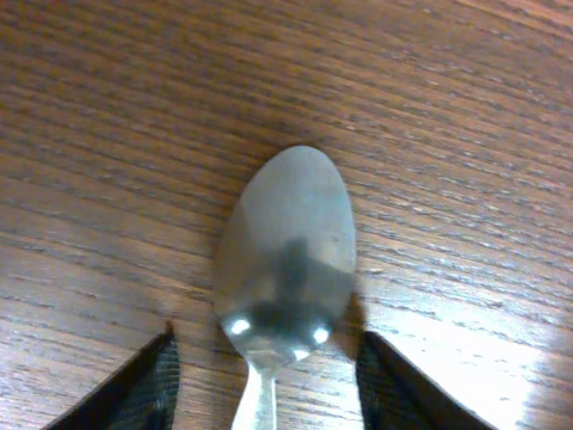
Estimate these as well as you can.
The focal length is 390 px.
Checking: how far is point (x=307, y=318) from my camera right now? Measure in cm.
From the lens, point (x=307, y=318) is about 7.7 centimetres away.
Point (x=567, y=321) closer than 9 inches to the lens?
yes
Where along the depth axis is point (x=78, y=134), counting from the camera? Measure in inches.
Point (x=78, y=134) appears at a camera distance of 3.1 inches.
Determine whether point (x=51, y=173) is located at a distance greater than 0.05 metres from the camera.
yes
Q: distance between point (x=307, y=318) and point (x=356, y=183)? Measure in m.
Straight-line distance, point (x=307, y=318) to point (x=356, y=183): 0.032 metres.
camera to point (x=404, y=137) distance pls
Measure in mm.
The camera sees point (x=404, y=137) at a depth of 85 millimetres.
